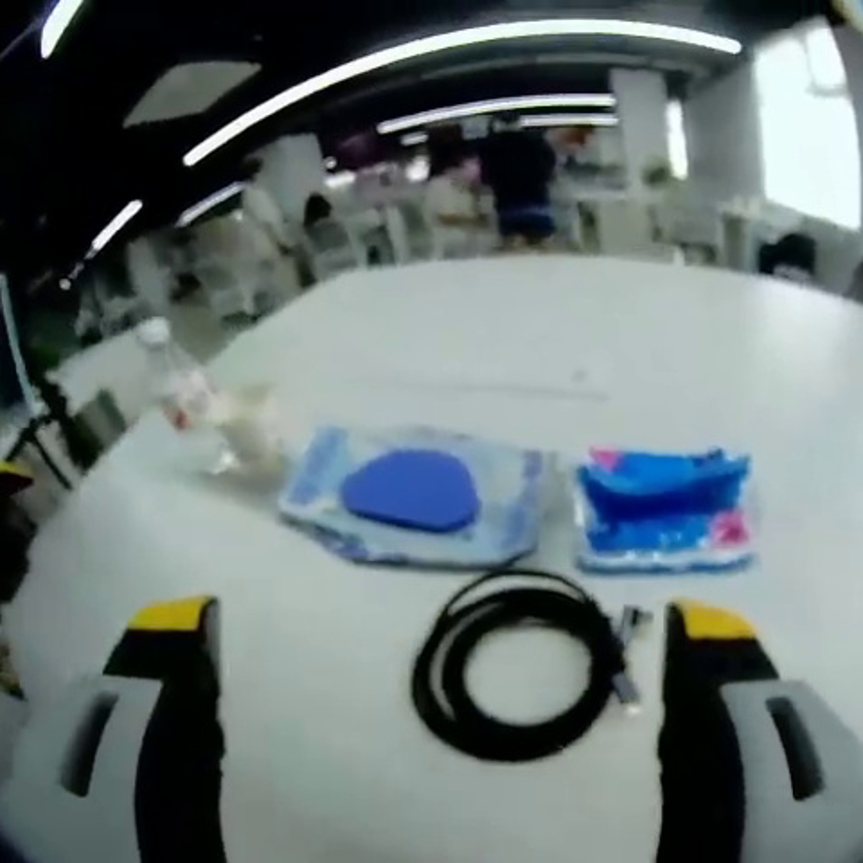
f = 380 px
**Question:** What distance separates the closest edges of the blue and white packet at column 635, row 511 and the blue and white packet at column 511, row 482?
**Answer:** About 1.9 centimeters

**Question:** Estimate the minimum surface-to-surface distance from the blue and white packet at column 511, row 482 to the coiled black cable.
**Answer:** About 1.7 centimeters

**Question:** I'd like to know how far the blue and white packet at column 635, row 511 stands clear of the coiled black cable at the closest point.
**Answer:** About 1.1 centimeters

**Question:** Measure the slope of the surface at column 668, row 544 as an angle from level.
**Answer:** About 7 deg

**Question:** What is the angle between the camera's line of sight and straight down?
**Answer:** About 53 deg

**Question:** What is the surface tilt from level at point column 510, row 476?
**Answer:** About 6 deg

